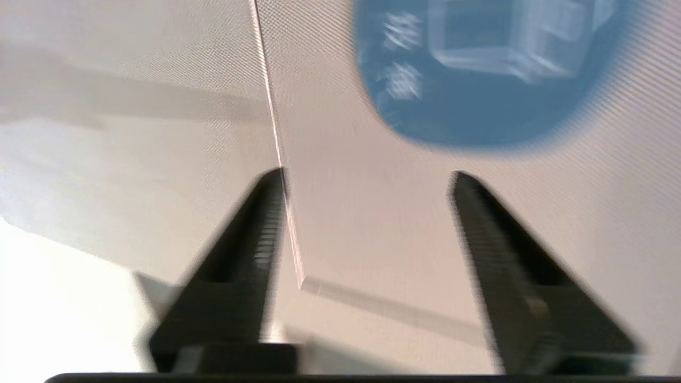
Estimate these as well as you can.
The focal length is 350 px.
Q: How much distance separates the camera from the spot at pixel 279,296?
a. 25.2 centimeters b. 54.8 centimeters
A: a
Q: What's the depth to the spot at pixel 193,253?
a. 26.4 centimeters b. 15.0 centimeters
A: a
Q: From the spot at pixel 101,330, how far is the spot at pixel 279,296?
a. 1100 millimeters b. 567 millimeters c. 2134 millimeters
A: b
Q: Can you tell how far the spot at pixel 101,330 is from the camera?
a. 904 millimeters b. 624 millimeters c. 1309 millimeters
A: b
